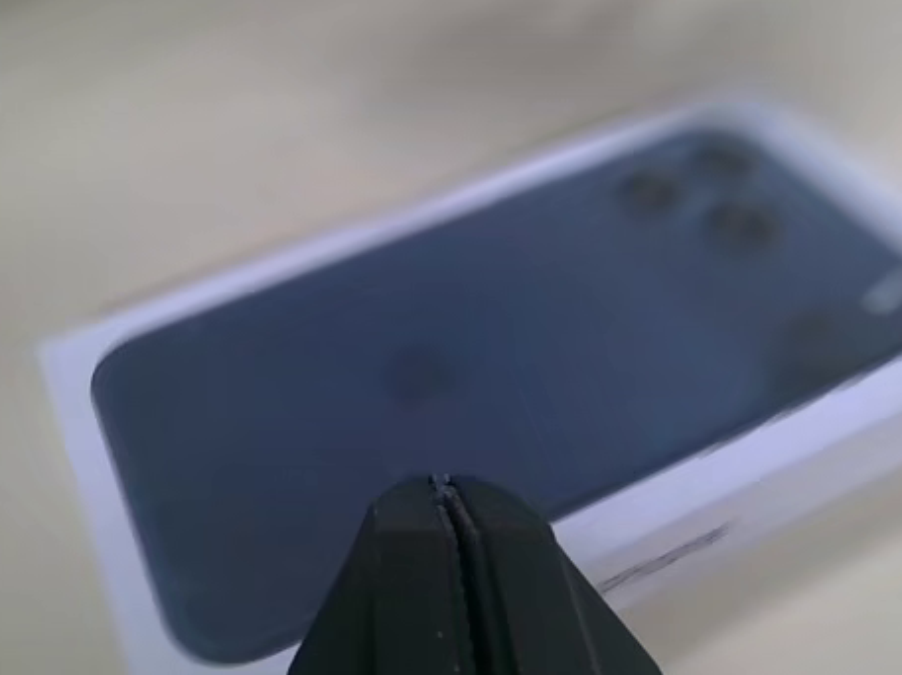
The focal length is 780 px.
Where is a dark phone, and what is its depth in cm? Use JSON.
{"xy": [739, 271], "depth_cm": 14.4}
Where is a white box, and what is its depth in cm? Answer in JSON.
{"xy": [689, 524], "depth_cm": 12.1}
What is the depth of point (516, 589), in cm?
6.9
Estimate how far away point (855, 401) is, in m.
0.127
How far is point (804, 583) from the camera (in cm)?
13.9
